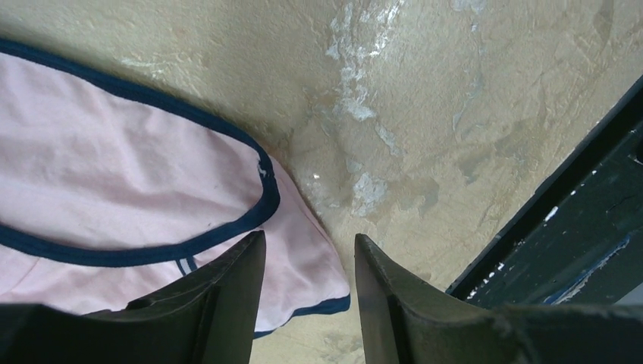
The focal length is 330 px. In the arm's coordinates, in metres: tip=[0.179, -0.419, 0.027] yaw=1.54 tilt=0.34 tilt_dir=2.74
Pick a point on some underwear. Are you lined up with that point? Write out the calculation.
Underwear: pixel (141, 185)
Going straight down, the gripper lands at: (307, 219)
Gap right in the image ≈ -0.071 m
Gap up in the image ≈ 0.025 m
Image right, in the arm's axes = (cos(yaw), sin(yaw)) = (cos(1.54), sin(1.54)) = (0.031, 1.000)
Image up, in the arm's axes = (-sin(yaw), cos(yaw)) = (-1.000, 0.031)
Move = gap right * image right + gap up * image up = -0.071 * (0.031, 1.000) + 0.025 * (-1.000, 0.031) = (-0.027, -0.070) m
New position = tip + move = (0.179, -0.419) + (-0.027, -0.070) = (0.152, -0.489) m
Length of the move = sqrt((-0.027)^2 + (-0.070)^2) = 0.075 m
Lined up (within 0.02 m)? 0.075 >= 0.02, so no
